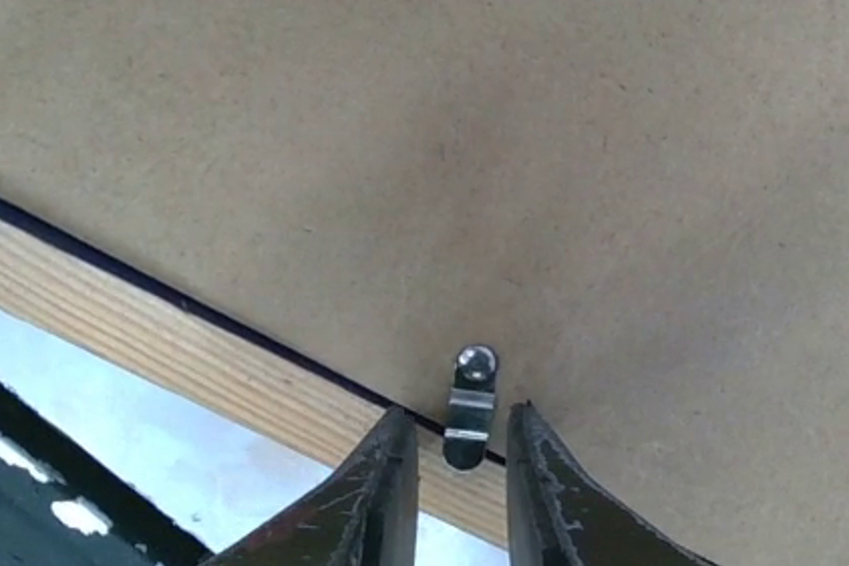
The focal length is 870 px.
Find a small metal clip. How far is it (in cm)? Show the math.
Pixel: (475, 361)
Edges: (463, 467), (479, 345)
Size in pixels = √((479 − 463)² + (467 − 345)²) = 123 px
Physical size ≈ 2.2 cm
Distance from the camera = focal length × physical size / size in pixels = 870 × 2.2 / 123 = 15.6 cm
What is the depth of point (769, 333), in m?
0.154
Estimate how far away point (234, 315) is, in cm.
15.0
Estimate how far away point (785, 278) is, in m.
0.151
